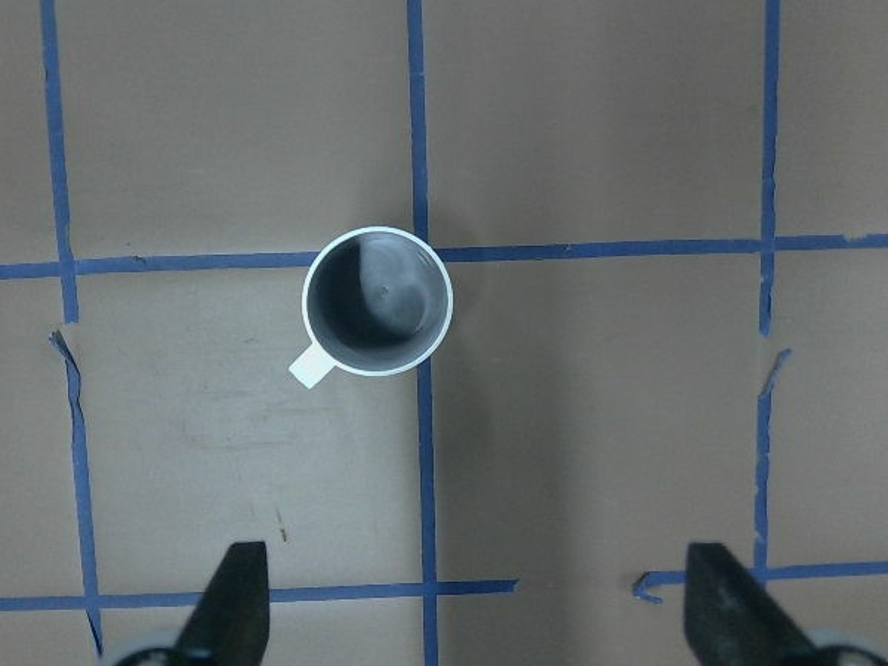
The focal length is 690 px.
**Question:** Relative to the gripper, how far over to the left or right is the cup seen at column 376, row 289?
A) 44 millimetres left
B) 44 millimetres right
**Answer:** A

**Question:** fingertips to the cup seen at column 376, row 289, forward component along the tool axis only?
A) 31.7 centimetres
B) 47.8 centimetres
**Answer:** A

